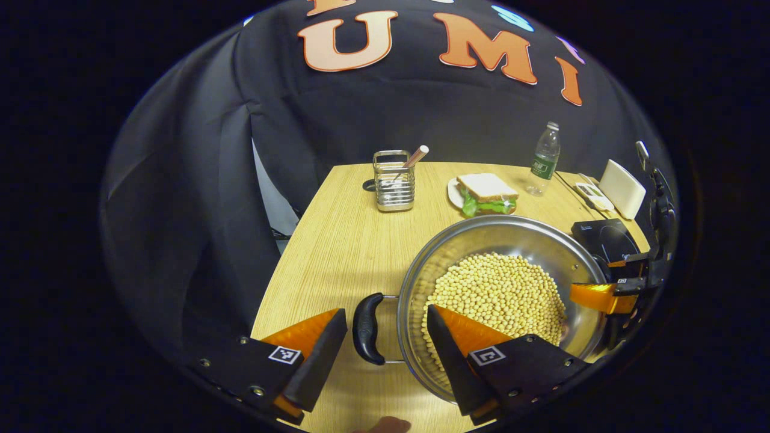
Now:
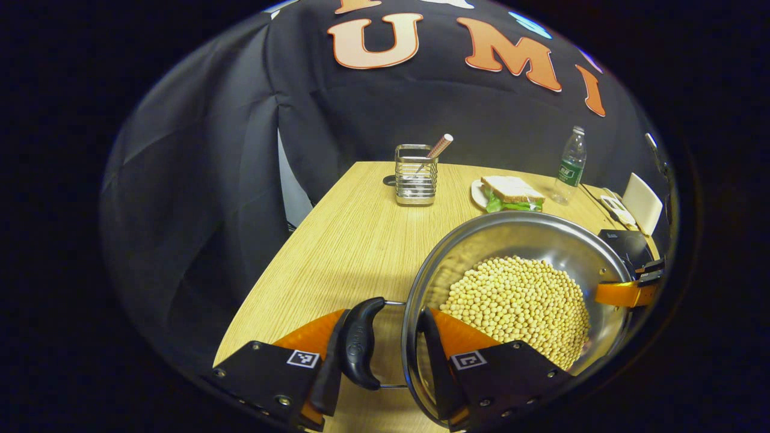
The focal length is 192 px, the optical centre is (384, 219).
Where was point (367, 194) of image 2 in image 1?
[349, 202]
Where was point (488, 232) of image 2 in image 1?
[467, 234]
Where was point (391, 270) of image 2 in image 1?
[381, 277]
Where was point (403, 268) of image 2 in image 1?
[392, 274]
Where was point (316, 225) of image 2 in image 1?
[306, 239]
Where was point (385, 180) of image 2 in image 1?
[364, 185]
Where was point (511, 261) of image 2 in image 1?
[489, 257]
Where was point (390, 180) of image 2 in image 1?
[369, 185]
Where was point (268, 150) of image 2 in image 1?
[245, 161]
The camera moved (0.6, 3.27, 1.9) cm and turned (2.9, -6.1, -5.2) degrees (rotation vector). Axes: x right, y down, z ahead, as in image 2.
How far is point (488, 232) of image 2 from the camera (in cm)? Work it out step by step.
Same point in image 1: (467, 234)
Lens distortion: too large to triangulate
Depth ≈ 18.3 cm
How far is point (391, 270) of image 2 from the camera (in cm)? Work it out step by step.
Same point in image 1: (381, 277)
Lens distortion: too large to triangulate
Depth ≈ 22.2 cm
